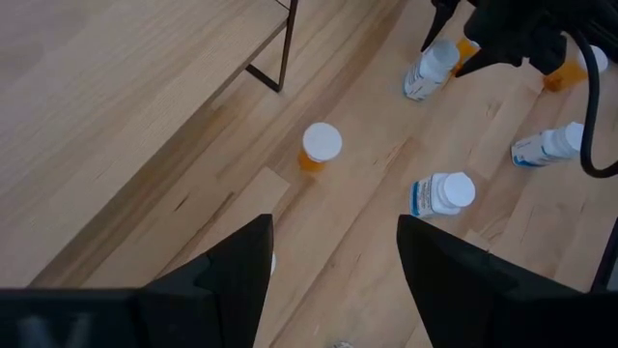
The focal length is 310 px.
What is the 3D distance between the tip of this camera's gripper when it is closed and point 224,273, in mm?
53

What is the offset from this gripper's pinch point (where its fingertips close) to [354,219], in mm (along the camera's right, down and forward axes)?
(47, 37, 297)

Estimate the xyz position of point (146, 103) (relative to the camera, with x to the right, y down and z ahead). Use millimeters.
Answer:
(-132, -58, 249)

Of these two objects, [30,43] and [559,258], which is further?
[559,258]

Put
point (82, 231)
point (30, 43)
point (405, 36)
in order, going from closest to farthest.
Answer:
point (82, 231), point (30, 43), point (405, 36)

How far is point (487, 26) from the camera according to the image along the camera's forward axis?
0.29 m

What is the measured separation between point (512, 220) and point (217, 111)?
439mm

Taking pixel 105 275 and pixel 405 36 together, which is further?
pixel 405 36

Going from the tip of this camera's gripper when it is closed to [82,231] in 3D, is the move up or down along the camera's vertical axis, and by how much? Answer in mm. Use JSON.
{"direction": "down", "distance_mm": 20}

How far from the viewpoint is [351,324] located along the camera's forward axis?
375 mm

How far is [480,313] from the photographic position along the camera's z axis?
0.210ft

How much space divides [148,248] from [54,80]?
0.20 m

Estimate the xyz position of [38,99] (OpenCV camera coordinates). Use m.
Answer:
(-0.207, -0.059, 0.235)

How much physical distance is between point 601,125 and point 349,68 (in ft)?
1.44

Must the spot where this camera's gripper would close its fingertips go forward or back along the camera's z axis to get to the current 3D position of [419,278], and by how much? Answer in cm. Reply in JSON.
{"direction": "back", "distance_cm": 1.9}

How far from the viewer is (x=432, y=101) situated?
470 millimetres

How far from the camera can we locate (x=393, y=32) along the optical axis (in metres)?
0.49

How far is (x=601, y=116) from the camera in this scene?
522 mm

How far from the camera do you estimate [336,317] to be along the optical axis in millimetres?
375

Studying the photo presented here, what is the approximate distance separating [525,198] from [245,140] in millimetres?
414

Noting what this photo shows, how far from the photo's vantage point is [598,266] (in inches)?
17.83

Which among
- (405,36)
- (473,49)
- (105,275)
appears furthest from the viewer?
(405,36)

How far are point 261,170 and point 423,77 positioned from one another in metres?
0.25

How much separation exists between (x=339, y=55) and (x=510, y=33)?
9.03 inches

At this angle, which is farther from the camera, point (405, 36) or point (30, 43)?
point (405, 36)

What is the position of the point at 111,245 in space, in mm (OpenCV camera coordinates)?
(-226, 77, 350)

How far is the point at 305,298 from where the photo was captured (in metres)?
0.37
